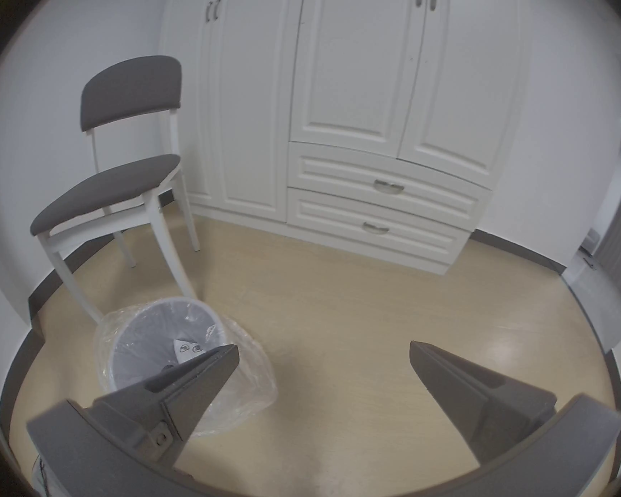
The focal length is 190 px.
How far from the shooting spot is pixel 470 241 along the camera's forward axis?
108.6 cm

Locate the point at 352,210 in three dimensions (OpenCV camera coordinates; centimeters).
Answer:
(16.8, -15.6, 73.7)

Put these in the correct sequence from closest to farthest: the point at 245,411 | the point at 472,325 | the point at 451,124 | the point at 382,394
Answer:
the point at 245,411 < the point at 382,394 < the point at 451,124 < the point at 472,325

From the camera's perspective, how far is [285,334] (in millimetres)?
526

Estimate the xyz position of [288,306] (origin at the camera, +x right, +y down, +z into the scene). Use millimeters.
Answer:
(-73, 194, 609)

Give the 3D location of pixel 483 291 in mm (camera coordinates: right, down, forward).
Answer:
(868, 210, 702)

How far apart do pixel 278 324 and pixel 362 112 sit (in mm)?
738

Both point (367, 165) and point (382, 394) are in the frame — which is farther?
point (367, 165)

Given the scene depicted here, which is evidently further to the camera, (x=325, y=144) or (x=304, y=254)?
(x=304, y=254)

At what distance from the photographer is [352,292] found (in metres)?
0.68

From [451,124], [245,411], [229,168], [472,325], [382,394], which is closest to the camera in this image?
[245,411]

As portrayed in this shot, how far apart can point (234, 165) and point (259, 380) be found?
0.83 meters

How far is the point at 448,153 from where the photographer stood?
496mm

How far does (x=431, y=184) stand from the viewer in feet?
1.88

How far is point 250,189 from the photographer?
32.84 inches

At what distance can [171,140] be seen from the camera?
0.51 metres

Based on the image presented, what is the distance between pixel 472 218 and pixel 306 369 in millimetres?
794

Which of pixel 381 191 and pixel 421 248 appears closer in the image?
pixel 381 191

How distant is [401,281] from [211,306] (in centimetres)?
74.2

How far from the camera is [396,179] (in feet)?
1.99

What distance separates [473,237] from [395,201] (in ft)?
3.24

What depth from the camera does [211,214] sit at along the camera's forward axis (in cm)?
101.5

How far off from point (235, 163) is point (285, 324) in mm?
709
